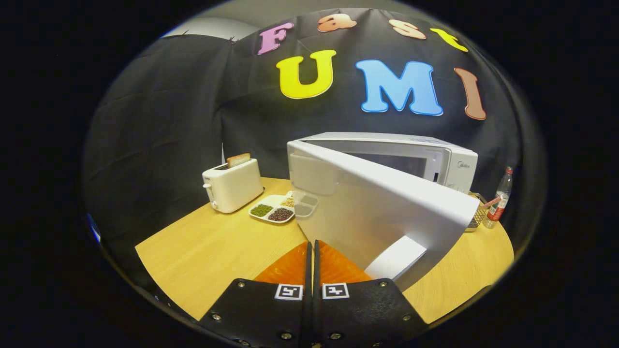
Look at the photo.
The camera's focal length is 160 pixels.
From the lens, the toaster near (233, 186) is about 19.2 in away.
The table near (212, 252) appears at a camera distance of 12.2 in.
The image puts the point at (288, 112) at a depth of 27.1 in.
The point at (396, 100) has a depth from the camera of 19.7 in.
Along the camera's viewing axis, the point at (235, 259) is 11.6 in out.
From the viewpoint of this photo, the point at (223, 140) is 34.4 in away.
